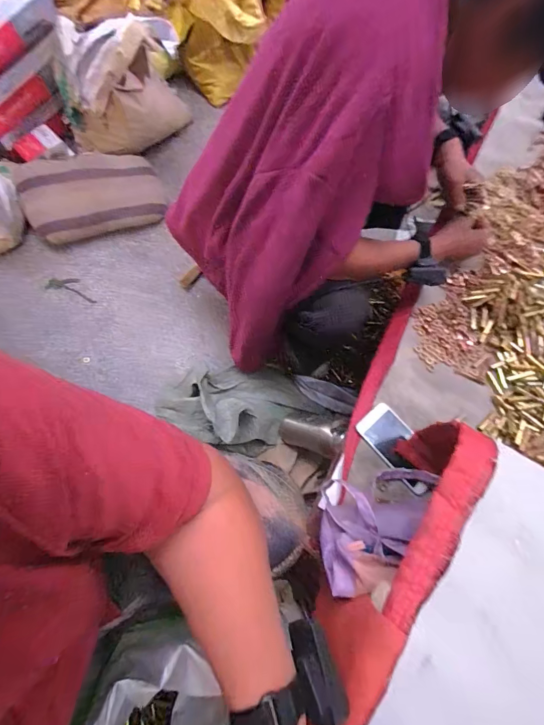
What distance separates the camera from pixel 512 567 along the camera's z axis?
34.8cm

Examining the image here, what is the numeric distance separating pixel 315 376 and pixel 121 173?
2.988 feet

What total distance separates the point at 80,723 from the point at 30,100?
1460mm

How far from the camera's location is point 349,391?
40.15 inches

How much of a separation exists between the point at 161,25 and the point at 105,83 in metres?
0.243

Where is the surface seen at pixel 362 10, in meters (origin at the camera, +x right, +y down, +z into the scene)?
(0.115, -0.449, 0.444)

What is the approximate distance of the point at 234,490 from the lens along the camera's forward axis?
0.336 meters

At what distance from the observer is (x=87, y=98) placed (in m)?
1.045

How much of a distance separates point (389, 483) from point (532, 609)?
23.9 centimetres

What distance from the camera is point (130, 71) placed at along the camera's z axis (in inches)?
39.91

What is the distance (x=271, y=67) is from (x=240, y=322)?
1.551ft

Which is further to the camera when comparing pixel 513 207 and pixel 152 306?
pixel 152 306

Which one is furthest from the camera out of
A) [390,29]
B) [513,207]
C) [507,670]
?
[513,207]

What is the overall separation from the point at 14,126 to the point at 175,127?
50.8 centimetres

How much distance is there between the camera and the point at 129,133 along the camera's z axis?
3.768 feet

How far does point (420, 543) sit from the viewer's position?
0.352 meters

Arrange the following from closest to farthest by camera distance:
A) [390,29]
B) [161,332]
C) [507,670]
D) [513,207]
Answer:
[507,670] < [390,29] < [513,207] < [161,332]

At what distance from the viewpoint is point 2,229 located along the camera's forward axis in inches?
42.51

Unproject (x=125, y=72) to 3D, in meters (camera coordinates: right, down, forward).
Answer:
(-0.420, -0.828, 0.989)

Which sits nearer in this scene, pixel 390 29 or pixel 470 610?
pixel 470 610

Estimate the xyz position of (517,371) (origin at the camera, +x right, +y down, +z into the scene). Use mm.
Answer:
(433, 17, 622)

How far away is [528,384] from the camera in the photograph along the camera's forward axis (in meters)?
0.609

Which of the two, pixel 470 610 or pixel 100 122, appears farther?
pixel 100 122
